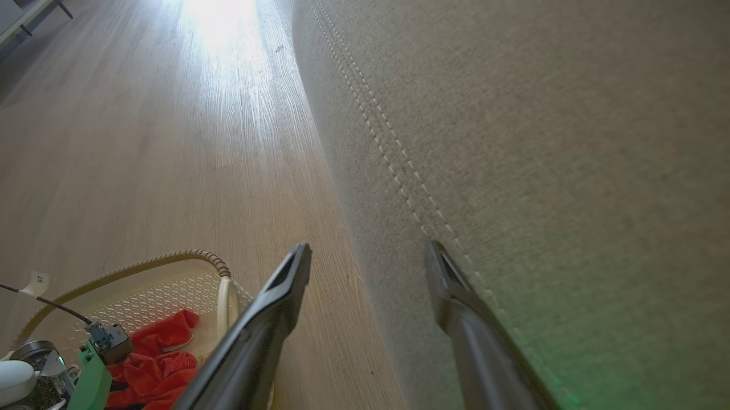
* **camera depth of point <184, 277>:** 14.1 inches
* **point <92, 124> to point <170, 325> dist:** 33.7 inches
* **proximity winner point <188, 135> vs point <170, 325>:** point <170, 325>
